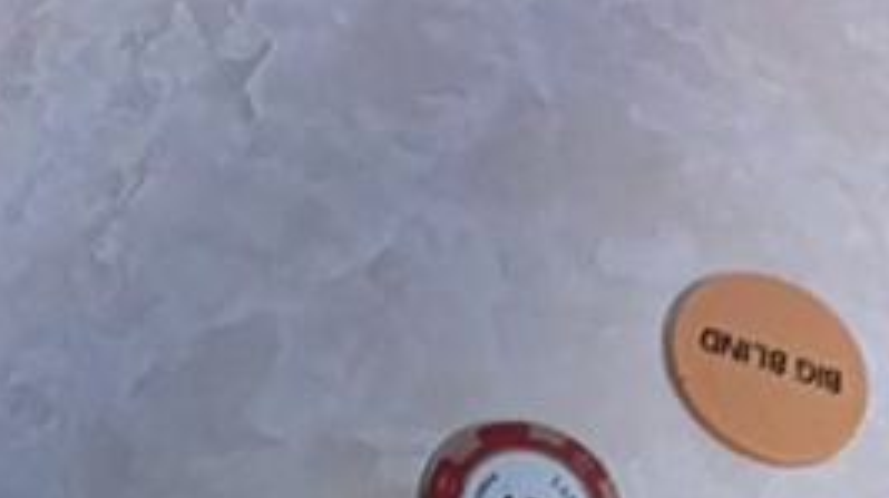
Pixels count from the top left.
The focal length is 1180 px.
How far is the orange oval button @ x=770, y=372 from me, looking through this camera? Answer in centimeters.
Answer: Roughly 25.1 cm.
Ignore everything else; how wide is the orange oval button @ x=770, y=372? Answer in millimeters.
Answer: I'd put it at 49 mm.
